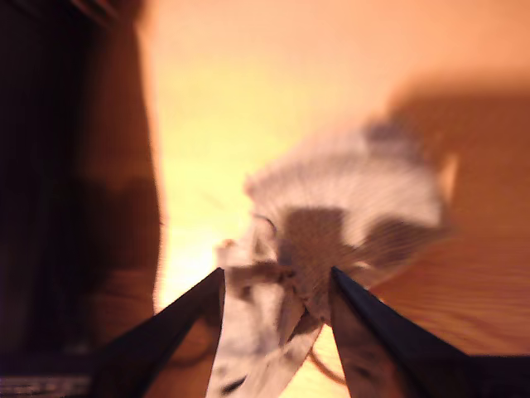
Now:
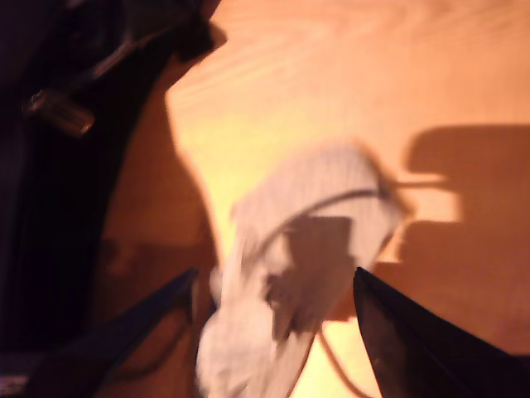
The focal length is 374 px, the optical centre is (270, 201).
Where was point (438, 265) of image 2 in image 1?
[477, 272]
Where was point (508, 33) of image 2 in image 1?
out of view
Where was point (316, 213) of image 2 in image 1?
moved
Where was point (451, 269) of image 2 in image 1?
[491, 278]
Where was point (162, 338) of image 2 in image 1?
on the gripper
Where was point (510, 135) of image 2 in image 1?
out of view
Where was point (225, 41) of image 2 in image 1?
out of view
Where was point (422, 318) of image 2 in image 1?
on the gripper
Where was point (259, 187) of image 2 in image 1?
[285, 151]
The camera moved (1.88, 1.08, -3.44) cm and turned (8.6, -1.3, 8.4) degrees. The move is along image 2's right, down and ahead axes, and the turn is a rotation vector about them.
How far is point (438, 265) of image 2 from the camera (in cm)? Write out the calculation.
Match in image 1: (477, 272)
Lens distortion: small
Corrected for the turn = (477, 272) rotated by (-8.6, 1.3, -8.4) degrees = (509, 300)
Disparity in x = 509 - 438 = 71 px
Pixels from centre = 509 - 270 = 239 px
Depth = (focal length × move right - pixels from centre × move ahead) / disparity = (374 × 1.88 - 239 × (-3.44)) / 71 = (703.12 - (-822.16)) / 71 = 1525.28 / 71 = 21.5 cm
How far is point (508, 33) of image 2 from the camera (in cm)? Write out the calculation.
Match in image 1: out of view, so can't triangulate
Estimated depth ≈ 23.1 cm
